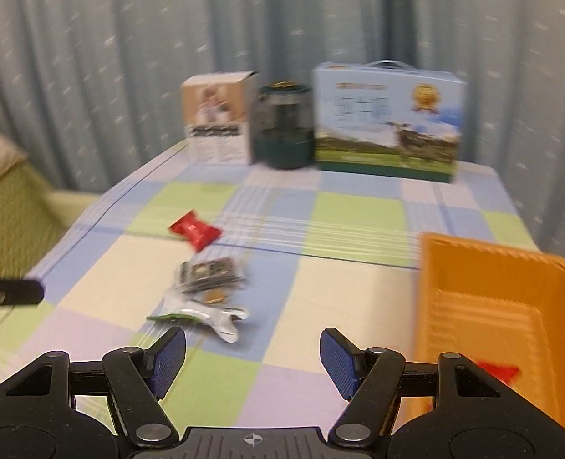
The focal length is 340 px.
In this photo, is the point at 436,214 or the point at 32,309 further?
the point at 436,214

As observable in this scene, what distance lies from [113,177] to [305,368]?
1121 millimetres

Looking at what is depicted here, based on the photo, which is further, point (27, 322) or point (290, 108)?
point (290, 108)

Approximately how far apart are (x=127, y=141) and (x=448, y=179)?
932 millimetres

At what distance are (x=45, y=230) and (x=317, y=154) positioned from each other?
0.989 metres

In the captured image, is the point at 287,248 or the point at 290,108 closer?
the point at 287,248

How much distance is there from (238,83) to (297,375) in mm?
531

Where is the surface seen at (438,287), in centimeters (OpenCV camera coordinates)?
(19.0, 6.7, 37.9)

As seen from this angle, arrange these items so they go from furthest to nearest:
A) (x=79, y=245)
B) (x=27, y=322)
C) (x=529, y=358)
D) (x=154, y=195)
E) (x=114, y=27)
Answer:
(x=114, y=27)
(x=154, y=195)
(x=79, y=245)
(x=27, y=322)
(x=529, y=358)

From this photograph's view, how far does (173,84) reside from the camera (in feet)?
2.866

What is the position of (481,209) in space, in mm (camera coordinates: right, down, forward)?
(356, -42, 533)

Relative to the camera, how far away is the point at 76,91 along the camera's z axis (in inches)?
37.86

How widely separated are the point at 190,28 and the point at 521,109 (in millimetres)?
862

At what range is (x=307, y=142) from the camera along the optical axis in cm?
65.1

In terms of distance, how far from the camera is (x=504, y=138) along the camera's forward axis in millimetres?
703

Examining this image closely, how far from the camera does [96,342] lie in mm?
333

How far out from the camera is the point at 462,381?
3.01 inches

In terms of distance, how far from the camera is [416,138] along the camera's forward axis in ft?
1.920

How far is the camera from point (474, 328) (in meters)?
0.330

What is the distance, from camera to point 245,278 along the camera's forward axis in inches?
16.55

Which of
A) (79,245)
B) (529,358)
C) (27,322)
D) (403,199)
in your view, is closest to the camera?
(529,358)

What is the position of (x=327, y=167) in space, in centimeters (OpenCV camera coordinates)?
(8.8, -12.2, 65.9)

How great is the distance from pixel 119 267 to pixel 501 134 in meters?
0.869
